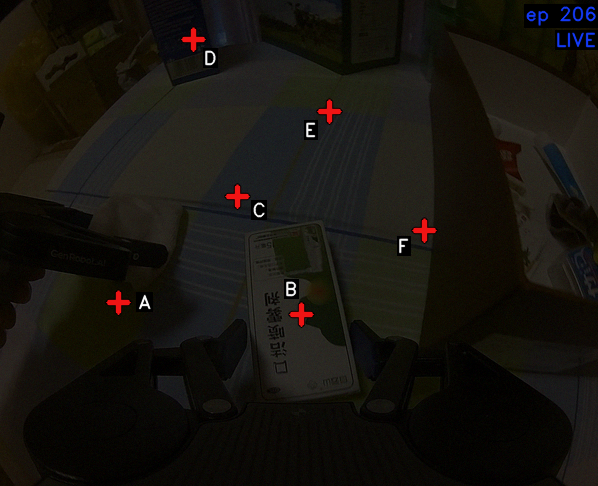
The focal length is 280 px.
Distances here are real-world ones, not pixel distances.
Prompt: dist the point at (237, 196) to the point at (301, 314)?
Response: 147mm

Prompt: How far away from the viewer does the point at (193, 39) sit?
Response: 325mm

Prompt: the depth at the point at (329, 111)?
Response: 301mm

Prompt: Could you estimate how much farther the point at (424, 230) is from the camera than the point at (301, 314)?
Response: 72mm

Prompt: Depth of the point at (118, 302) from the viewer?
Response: 204mm

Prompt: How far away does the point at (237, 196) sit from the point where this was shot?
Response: 247mm

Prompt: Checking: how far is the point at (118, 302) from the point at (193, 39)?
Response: 411mm

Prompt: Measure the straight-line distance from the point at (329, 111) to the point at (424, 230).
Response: 188mm

